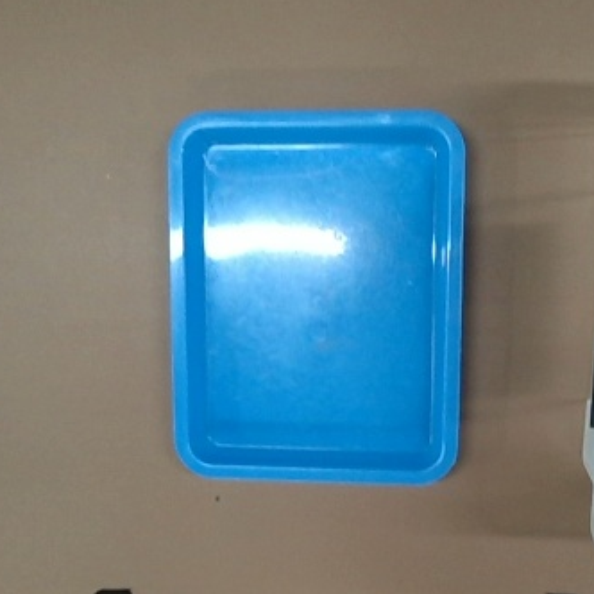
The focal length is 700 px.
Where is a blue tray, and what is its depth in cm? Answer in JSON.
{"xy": [317, 220], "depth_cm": 64.1}
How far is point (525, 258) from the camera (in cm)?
63.3
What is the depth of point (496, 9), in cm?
60.5
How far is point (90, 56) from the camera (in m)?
0.635
